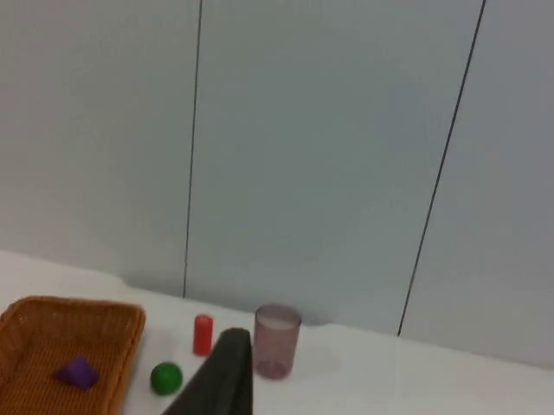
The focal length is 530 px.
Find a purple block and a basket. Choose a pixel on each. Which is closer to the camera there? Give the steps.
Purple block: at (77, 372), depth ~ 70.7 cm
Basket: at (52, 314), depth ~ 79.5 cm
Compare the depths: 70.7 < 79.5
Closer to the camera: purple block
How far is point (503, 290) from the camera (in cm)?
87.3
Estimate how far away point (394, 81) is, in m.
0.774
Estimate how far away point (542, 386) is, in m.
0.876
